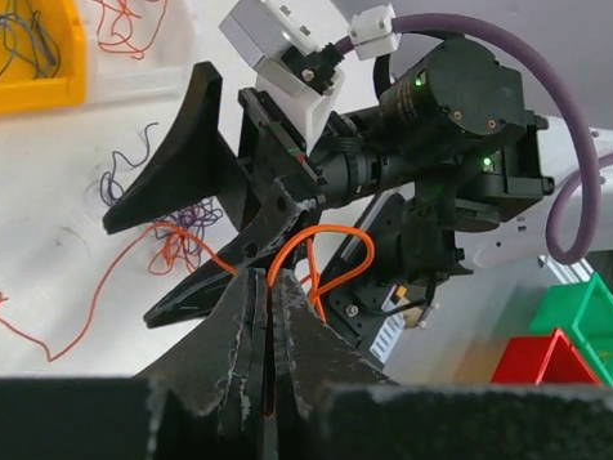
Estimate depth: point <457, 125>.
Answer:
About 11.8 inches.
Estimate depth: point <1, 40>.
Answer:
About 19.8 inches.
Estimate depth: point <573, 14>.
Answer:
About 27.2 inches.
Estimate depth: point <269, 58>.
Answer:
About 10.1 inches.
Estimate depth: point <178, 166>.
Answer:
About 13.7 inches.
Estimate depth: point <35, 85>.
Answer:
About 18.6 inches.
